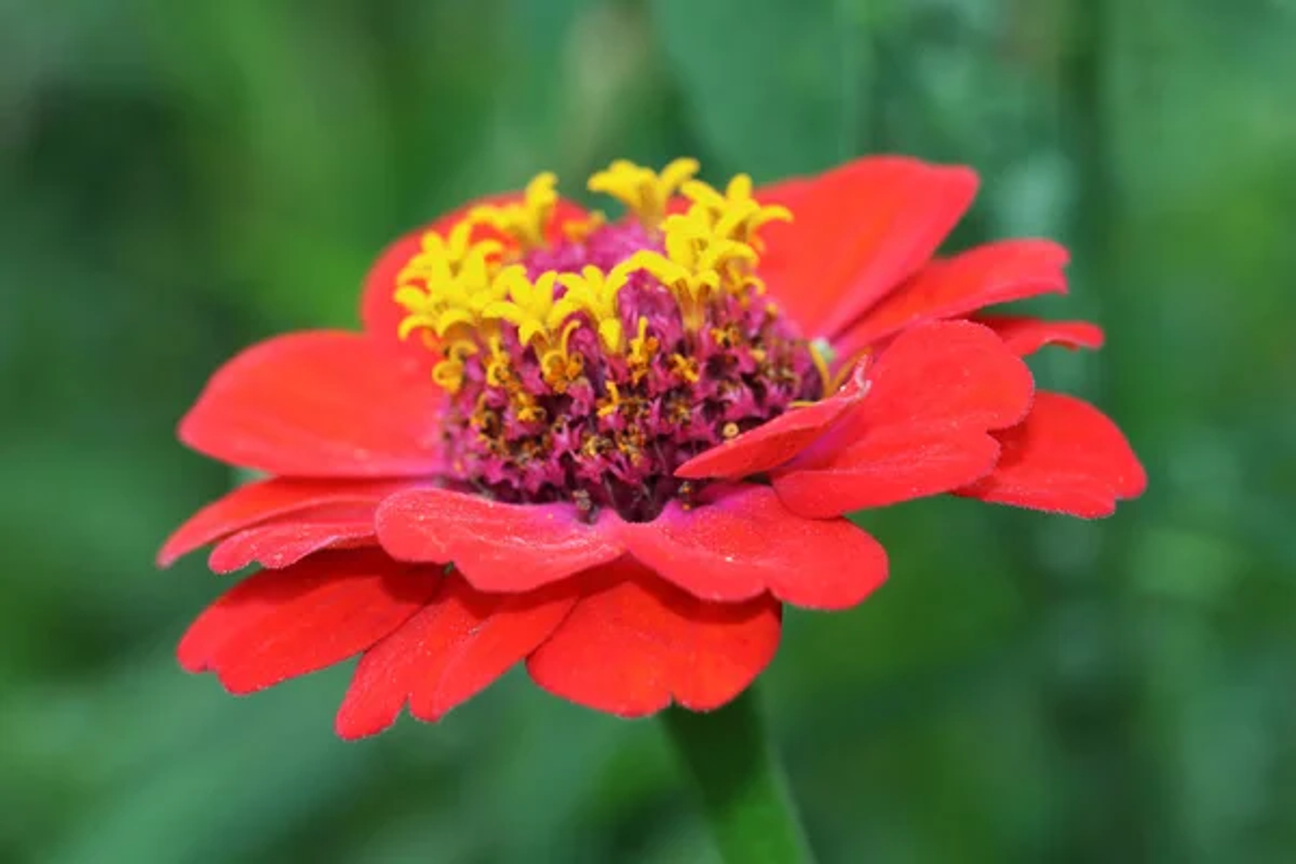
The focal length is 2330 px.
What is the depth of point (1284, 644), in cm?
17.5
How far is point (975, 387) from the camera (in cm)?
12.4
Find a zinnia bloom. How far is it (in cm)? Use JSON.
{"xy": [627, 435], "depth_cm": 13.3}
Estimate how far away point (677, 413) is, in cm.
13.4
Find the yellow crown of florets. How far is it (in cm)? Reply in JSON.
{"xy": [547, 316], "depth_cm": 13.5}
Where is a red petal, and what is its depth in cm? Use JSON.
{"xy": [318, 409], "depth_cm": 14.8}
